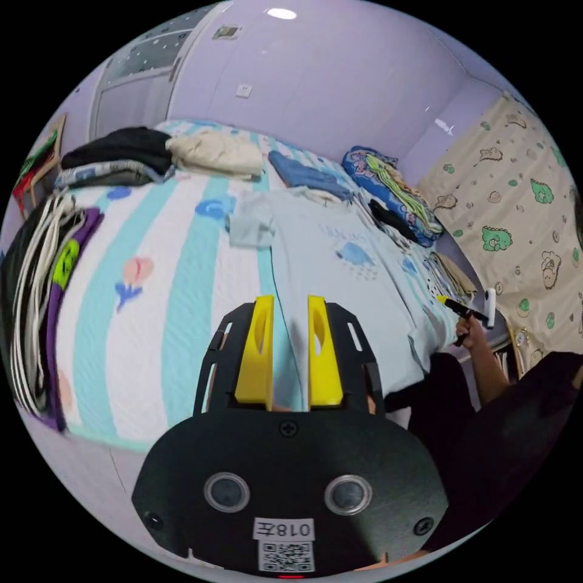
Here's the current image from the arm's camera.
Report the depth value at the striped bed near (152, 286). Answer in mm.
220 millimetres.
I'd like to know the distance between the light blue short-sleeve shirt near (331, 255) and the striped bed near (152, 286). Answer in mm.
Best guess: 445 millimetres.
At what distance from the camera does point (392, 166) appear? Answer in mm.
I'd estimate 1298 millimetres.
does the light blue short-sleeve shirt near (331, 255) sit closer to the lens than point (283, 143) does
yes
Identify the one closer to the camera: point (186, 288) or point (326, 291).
Point (186, 288) is closer to the camera.
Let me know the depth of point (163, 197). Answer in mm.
Point (163, 197) sits about 326 millimetres away.
